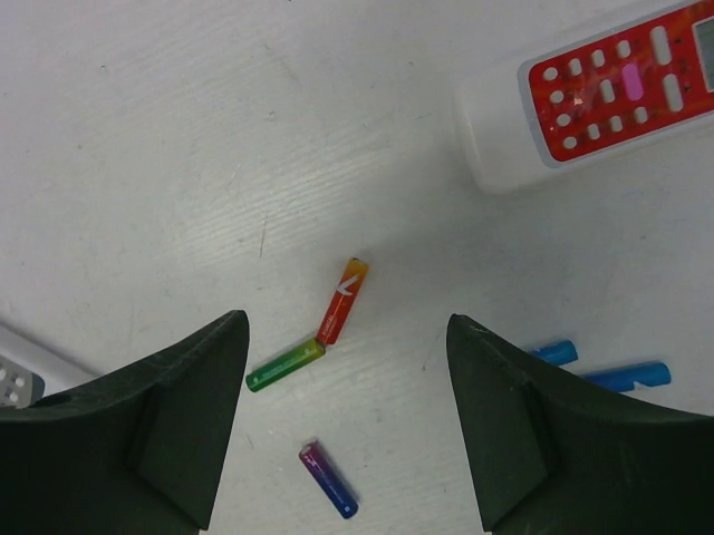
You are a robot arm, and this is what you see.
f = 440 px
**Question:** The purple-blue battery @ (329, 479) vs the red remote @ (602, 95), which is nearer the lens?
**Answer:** red remote

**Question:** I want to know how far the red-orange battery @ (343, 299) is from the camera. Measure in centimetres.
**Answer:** 20.8

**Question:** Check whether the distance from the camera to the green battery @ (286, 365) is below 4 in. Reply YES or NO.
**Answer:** NO

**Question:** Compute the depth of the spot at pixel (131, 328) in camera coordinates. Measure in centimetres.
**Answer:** 22.9

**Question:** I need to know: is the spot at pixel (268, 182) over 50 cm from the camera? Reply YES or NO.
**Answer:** NO

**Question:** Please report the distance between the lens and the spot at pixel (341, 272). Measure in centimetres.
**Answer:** 21.4

